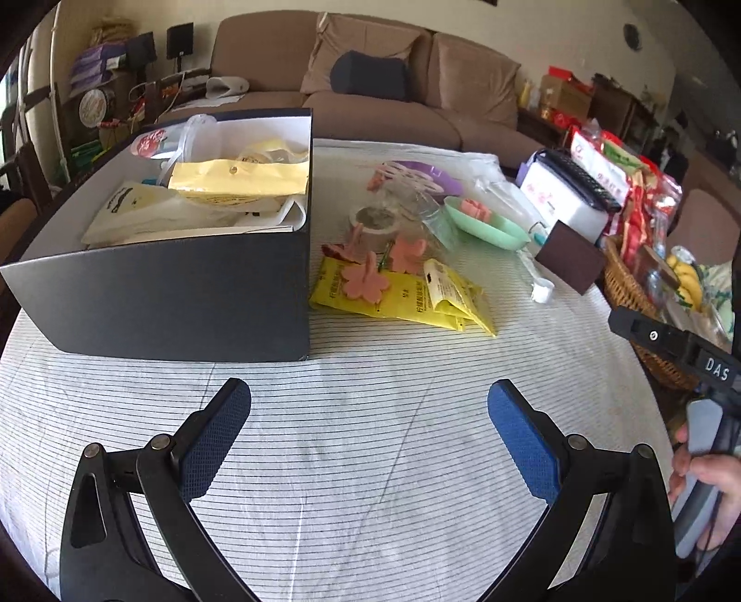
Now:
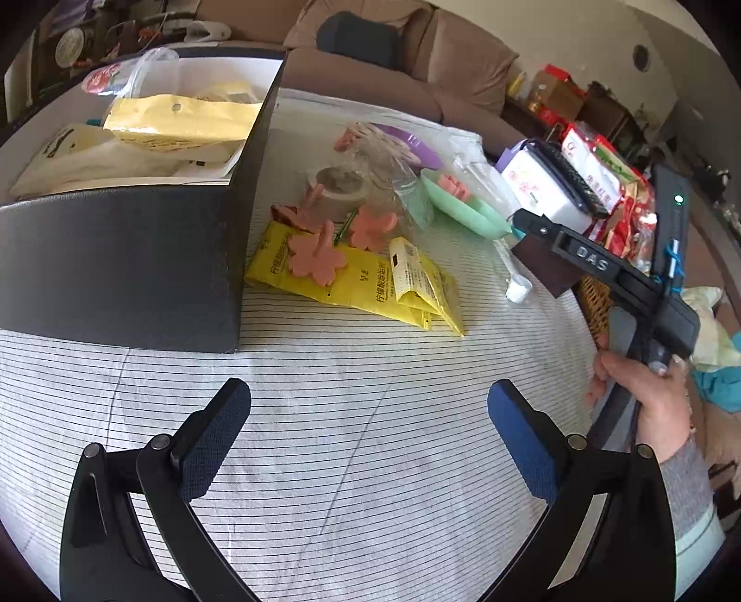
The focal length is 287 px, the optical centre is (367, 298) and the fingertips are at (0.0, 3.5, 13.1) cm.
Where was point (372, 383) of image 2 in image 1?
[419, 377]
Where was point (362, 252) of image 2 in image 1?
[402, 275]
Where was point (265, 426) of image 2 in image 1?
[333, 414]
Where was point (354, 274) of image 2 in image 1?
[397, 293]
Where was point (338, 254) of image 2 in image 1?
[382, 278]
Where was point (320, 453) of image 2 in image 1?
[378, 434]
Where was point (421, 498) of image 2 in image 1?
[466, 471]
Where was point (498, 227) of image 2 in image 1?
[519, 239]
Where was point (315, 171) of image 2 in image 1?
[354, 212]
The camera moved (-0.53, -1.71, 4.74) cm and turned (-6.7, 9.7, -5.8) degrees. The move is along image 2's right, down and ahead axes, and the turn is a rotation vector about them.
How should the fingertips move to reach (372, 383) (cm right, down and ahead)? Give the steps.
Match in image 1: (419, 377)
Lens distortion: small
Without the rotation = (419, 377) rotated by (6.7, -9.7, 5.8) degrees = (363, 343)
Shift in y = 343 - 383 = -40 px
Pixels from centre = 343 - 298 = 45 px
Depth = (focal length * move down - pixels from centre * move ahead) / shift = (287 * (-1.71) - 45 * 4.74) / (-40) = (-490.77 - 213.3) / (-40) = -704.07 / (-40) = 17.6 cm
Right of the camera = (x - centre x) * depth / focal length = (372 - 367) * 17.6 / 287 = 0.3 cm
Down from the camera = (y - centre y) * depth / focal length = (383 - 298) * 17.6 / 287 = 5.2 cm
From the fingertips = (right, down, depth) - fingertips = (0.3, 5.2, 17.6) - (0.0, 3.5, 13.1) = (0.3, 1.7, 4.5) cm
Between the fingers? no
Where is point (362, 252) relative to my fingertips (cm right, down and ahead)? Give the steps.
Match in image 1: (402, 275)
Lens distortion: too large to triangulate
Depth ≈ 22.9 cm
Right of the camera = (x - centre x) * depth / focal length = (362 - 367) * 22.9 / 287 = -0.4 cm
Down from the camera = (y - centre y) * depth / focal length = (252 - 298) * 22.9 / 287 = -3.7 cm
From the fingertips = (right, down, depth) - fingertips = (-0.4, -3.7, 22.9) - (0.0, 3.5, 13.1) = (-0.4, -7.2, 9.8) cm
Between the fingers? no
